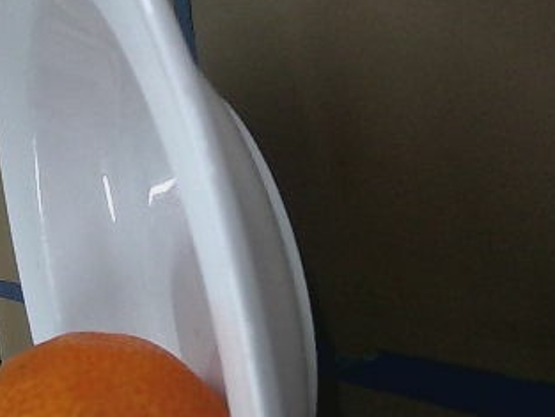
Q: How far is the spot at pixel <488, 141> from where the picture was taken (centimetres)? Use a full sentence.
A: From the viewpoint of this photo, the spot at pixel <488, 141> is 15.7 cm away.
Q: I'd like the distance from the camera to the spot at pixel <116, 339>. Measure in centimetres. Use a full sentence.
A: The camera is separated from the spot at pixel <116, 339> by 18.2 cm.
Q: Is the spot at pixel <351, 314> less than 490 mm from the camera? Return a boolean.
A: true
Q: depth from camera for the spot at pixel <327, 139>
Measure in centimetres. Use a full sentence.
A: The camera is separated from the spot at pixel <327, 139> by 19.6 cm.
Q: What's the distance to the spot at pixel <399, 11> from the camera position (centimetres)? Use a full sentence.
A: Seen from the camera, the spot at pixel <399, 11> lies at a depth of 17.1 cm.
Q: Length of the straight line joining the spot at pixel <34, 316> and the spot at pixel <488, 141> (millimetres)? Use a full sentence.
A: The segment joining the spot at pixel <34, 316> and the spot at pixel <488, 141> has a length of 177 mm.
